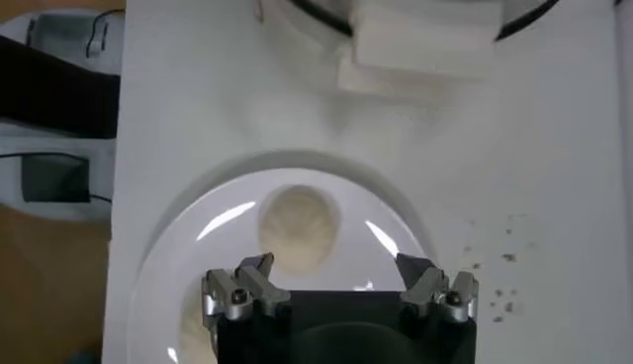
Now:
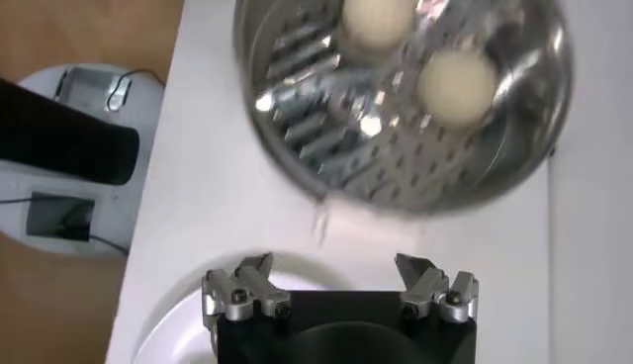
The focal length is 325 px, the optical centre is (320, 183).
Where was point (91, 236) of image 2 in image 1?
[92, 196]
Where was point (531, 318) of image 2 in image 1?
[600, 203]
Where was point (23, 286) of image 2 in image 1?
[36, 258]
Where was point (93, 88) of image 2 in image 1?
[68, 39]
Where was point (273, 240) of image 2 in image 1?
[281, 139]
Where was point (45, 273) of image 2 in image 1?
[56, 244]
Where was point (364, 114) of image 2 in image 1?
out of view
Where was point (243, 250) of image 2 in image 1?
[247, 154]
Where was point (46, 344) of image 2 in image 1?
[71, 312]
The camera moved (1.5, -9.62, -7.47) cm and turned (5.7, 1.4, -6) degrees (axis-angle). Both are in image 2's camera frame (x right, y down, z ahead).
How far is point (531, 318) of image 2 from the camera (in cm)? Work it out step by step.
Same point in image 1: (600, 203)
Lens distortion: small
Without the rotation = (600, 203) rotated by (-5.7, -1.4, 6) degrees = (585, 264)
Shift in x = 585 − 531 = 54 px
Pixels from centre = 585 − 320 = 265 px
Depth = (focal length × move right − pixels from centre × move ahead) ÷ shift = (325 × 1.5 − 265 × (-7.47)) ÷ 54 = (487.5 − (-1979.55)) ÷ 54 = 2467.05 ÷ 54 = 45.7 cm
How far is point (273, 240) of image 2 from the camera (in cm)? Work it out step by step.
Same point in image 1: (281, 139)
Lens distortion: small
Without the rotation = (281, 139) rotated by (-5.7, -1.4, 6) degrees = (276, 167)
Shift in y = 167 − 240 = -73 px
Pixels from centre = 167 − 183 = -16 px
Depth = (focal length × move down − pixels from centre × move ahead) ÷ shift = (325 × (-9.62) − (-16) × (-7.47)) ÷ (-73) = (-3126.5 − 119.52) ÷ (-73) = -3246.02 ÷ (-73) = 44.5 cm
